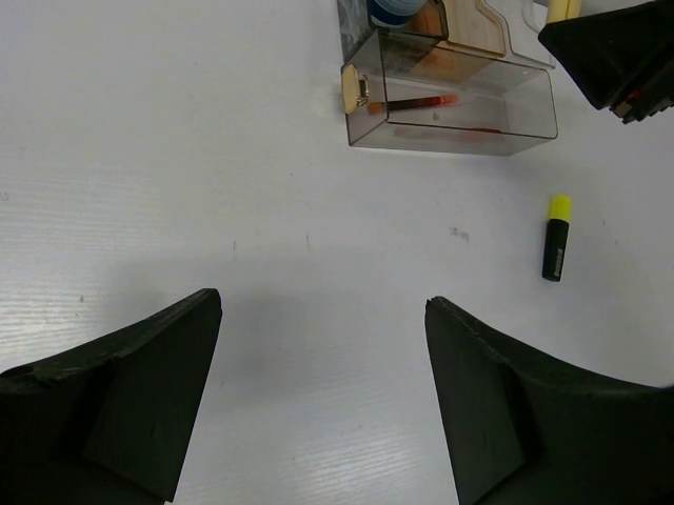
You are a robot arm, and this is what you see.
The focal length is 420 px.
Depth of pixel (x=597, y=256) from the viewer? Give it in mm. 547 millimetres
Depth of pixel (x=342, y=163) from the viewer? Give it in mm. 386 millimetres
Depth of pixel (x=633, y=100) from the viewer? Give it in mm. 273 millimetres
Depth of pixel (x=380, y=440) from the viewer? Give it in mm. 371 millimetres
